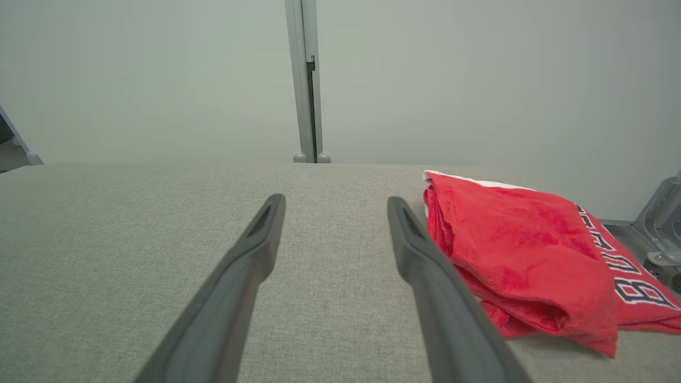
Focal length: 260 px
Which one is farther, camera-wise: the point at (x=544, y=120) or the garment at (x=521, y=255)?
point at (x=544, y=120)
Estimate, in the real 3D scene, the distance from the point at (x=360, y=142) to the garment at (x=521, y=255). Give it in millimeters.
546
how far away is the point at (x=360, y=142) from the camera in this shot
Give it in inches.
28.3
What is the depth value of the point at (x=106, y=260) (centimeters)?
26.3
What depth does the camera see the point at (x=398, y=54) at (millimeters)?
590
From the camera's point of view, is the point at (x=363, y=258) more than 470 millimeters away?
no
